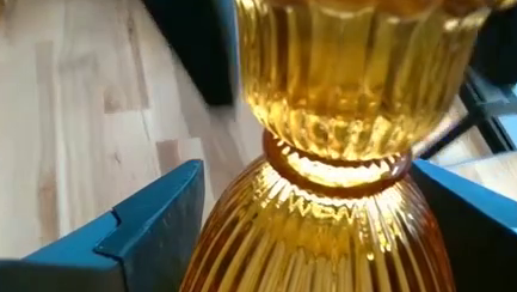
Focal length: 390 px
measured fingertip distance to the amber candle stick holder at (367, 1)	6.3cm.
